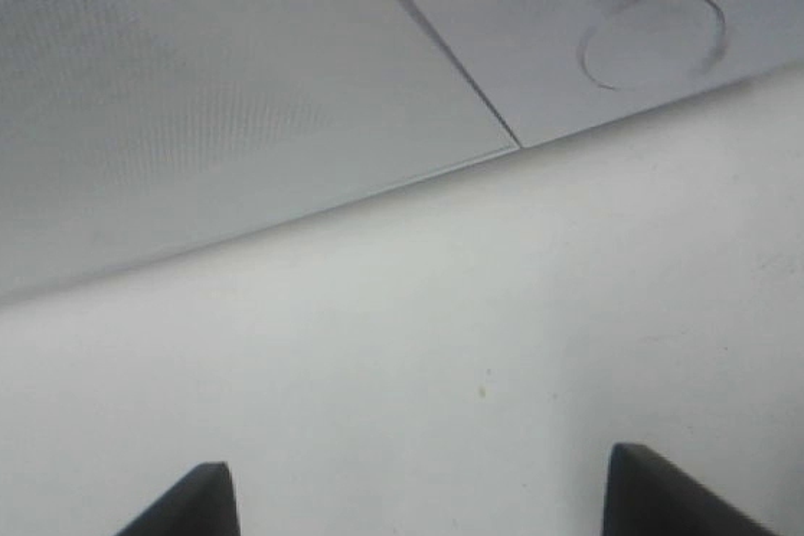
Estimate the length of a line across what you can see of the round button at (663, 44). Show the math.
Actual size ≈ 3.4 cm
Edge pixels: (582, 44), (724, 44)
Size in the image = 724 - 582 = 142 px
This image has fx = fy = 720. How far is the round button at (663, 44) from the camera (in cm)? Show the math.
Depth = focal length · actual size / size in the image = 720 · 3.4 / 142 = 17.2 cm
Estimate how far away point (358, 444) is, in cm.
23.3
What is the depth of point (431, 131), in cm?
23.0
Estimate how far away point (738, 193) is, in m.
0.220
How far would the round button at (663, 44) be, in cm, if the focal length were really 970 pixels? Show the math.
Depth = focal length · actual size / size in the image = 970 · 3.4 / 142 = 23.2 cm
